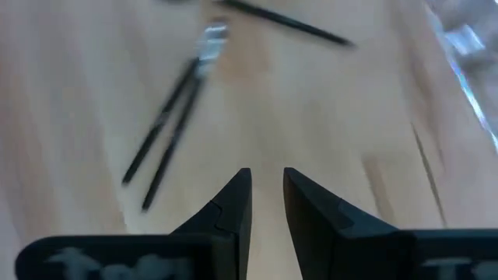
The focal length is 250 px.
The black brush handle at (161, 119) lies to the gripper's left.
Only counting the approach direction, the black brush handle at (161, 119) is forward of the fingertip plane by 7.9 centimeters.
